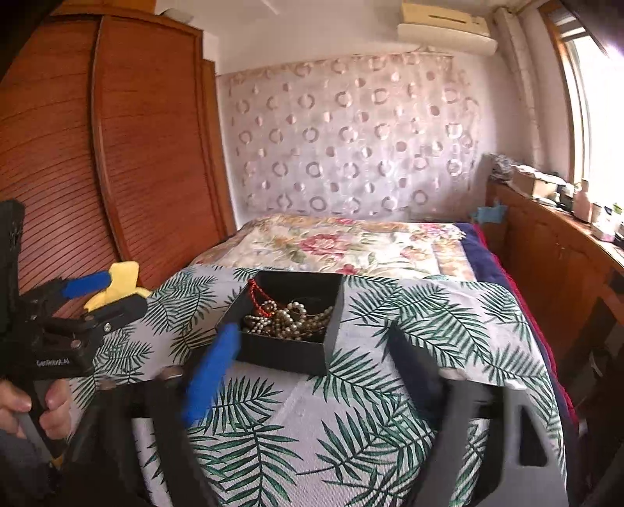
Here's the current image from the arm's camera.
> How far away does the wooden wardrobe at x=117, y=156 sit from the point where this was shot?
Approximately 0.66 m.
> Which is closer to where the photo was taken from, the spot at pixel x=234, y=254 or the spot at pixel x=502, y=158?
the spot at pixel x=234, y=254
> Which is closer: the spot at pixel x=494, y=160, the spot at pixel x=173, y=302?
The spot at pixel x=173, y=302 is in front.
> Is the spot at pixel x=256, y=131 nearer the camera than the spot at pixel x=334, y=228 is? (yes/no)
no
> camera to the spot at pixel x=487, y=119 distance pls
It's 1.36 m away.
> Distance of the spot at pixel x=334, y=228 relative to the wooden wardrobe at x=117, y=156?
Estimated: 1.19 m.
